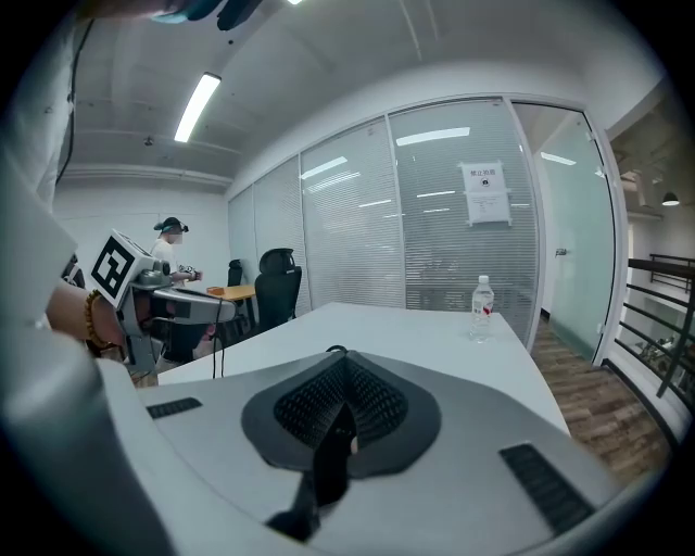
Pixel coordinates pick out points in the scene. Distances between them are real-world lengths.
(1) Straight-line distance, the spot at (278,162) to the spot at (468,349)?
Solution: ~102.6 inches
(2) From the camera, how far is the spot at (278,162)?
Solution: ~72.8 inches
(3) Can you tell me whether the spot at (468,349) or the spot at (265,290) is closer to the camera?
Solution: the spot at (468,349)
(4) distance camera the spot at (454,169)
Solution: ~39.1 inches
(5) I wonder if the spot at (304,278) is further away from the camera than the spot at (277,249). Write 1 for yes and 0 for no.
Solution: 1
(6) Please tell me the depth of the spot at (429,153) as seen from the camera.
Solution: ~41.6 inches
